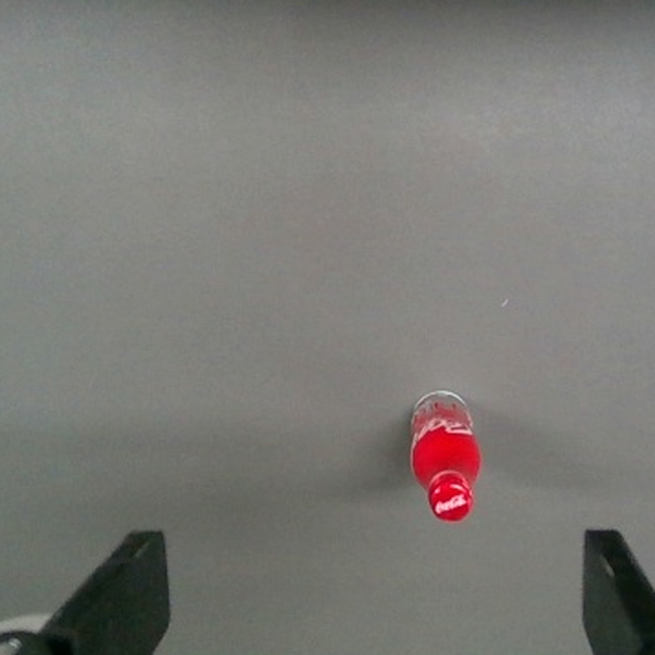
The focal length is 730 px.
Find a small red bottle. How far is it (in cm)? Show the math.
Location: (446, 455)
Endpoints: (411, 455), (479, 455)
Span in the image = 479 - 411 = 68 px
Real span ≈ 5.4 cm
Distance from the camera = focal length * real span / span in the image = 730 * 5.4 / 68 = 58.0 cm
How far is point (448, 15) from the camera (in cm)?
59.4
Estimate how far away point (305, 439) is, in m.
0.64
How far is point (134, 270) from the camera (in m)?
0.62
